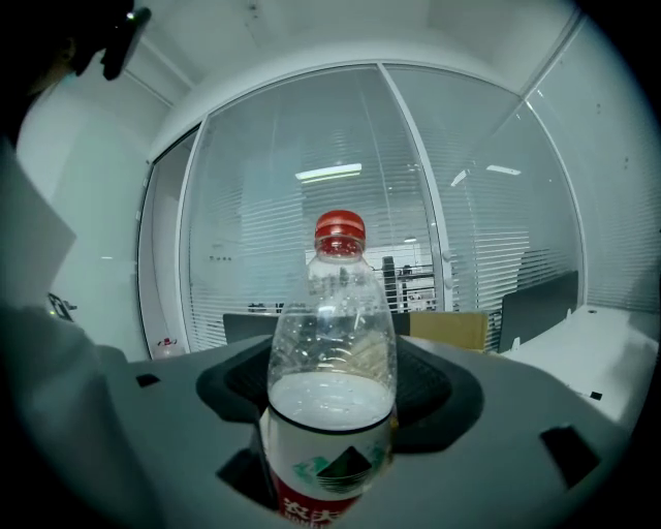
Operator: How far into the scene is the surface at (444,282), counting from the camera?
A. 45.3 cm
B. 23.5 cm
Robot: A
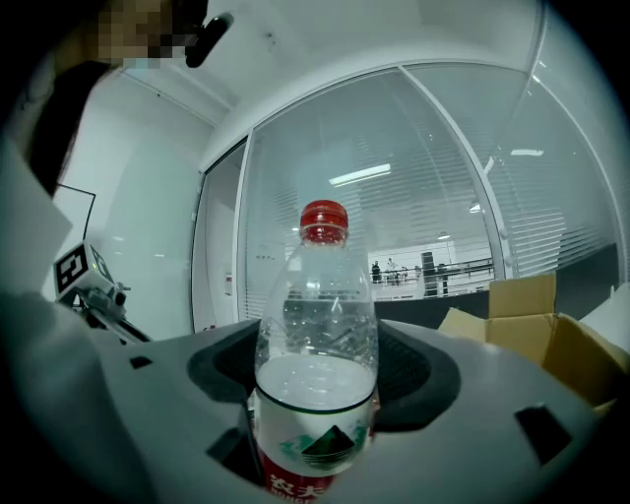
Operator: How far into the scene is the surface at (395,167), counting from the camera?
A. 85.9 cm
B. 138.1 cm
C. 53.5 cm
D. 33.3 cm
Robot: C
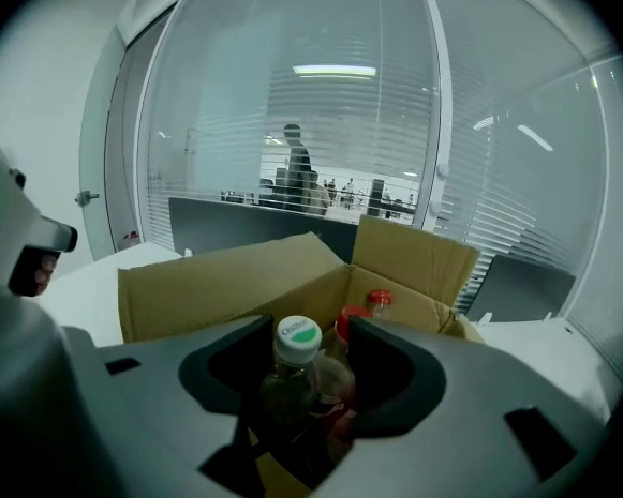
Operator: How far into the scene is the surface at (360,220), counting from the camera?
A. 23.5 cm
B. 15.5 cm
Robot: A
